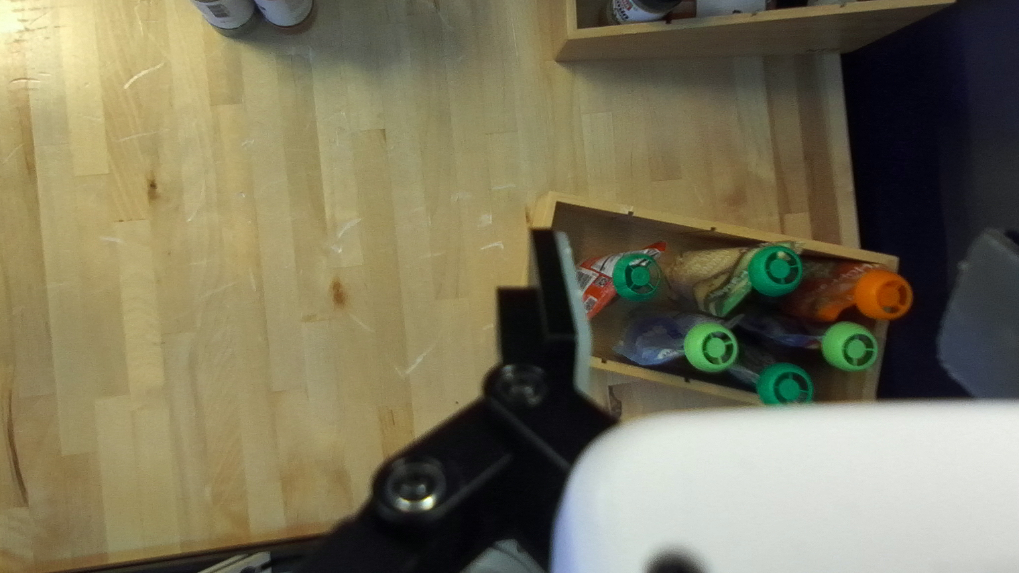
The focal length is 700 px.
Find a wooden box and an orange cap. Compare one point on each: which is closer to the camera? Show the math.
Wooden box: pixel (824, 27), depth ≈ 54.7 cm
Orange cap: pixel (883, 291), depth ≈ 45.0 cm
Comparison: 45.0 < 54.7
Closer: orange cap
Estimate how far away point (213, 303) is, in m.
0.581
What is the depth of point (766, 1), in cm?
57.5
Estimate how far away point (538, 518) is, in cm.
11.5
